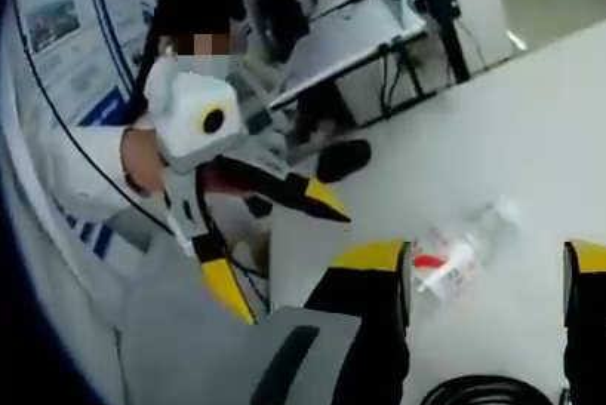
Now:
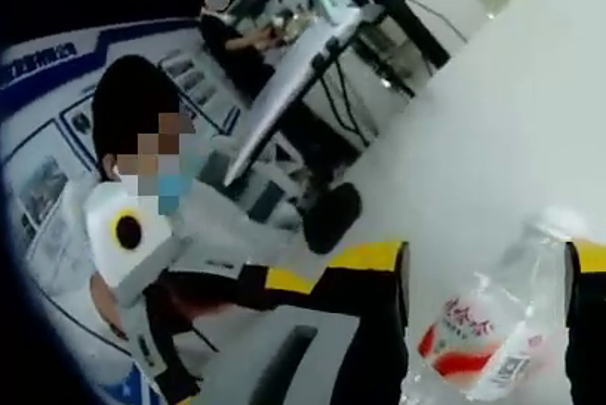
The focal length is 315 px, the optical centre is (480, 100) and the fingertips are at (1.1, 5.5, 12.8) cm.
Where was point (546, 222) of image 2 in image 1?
[499, 203]
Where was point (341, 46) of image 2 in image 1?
[401, 43]
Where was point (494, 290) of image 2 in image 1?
[456, 225]
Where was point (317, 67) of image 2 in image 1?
[381, 50]
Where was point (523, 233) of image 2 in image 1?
[484, 205]
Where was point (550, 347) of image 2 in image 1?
[479, 275]
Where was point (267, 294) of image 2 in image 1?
[302, 198]
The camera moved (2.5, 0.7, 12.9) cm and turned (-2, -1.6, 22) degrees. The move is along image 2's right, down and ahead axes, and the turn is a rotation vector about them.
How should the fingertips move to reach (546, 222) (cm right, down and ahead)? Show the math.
In image 1: (499, 203)
Lens distortion: small
Without the rotation = (499, 203) rotated by (2, 1.6, -22) degrees = (542, 175)
Disparity in y = 175 - 222 = -47 px
Pixels from centre = 175 - 100 = 75 px
Depth = (focal length * move down - pixels from centre * move ahead) / disparity = (315 * 0.7 - 75 * 12.9) / (-47) = (220.5 - 967.5) / (-47) = -747 / (-47) = 15.9 cm
Right of the camera ≈ 3.6 cm
Down from the camera ≈ 6.6 cm
From the fingertips = (right, down, depth) - fingertips = (3.6, 6.6, 15.9) - (1.1, 5.5, 12.8) = (2.5, 1.1, 3.1) cm
If I closed now, would that point be between the fingertips? no
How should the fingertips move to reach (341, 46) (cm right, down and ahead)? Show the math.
In image 1: (401, 43)
Lens distortion: too large to triangulate
Depth ≈ 30.9 cm
Right of the camera ≈ -14.8 cm
Down from the camera ≈ -5.8 cm
From the fingertips = (right, down, depth) - fingertips = (-14.8, -5.8, 30.9) - (1.1, 5.5, 12.8) = (-15.9, -11.3, 18.1) cm
If I closed now, would that point be between the fingertips? no
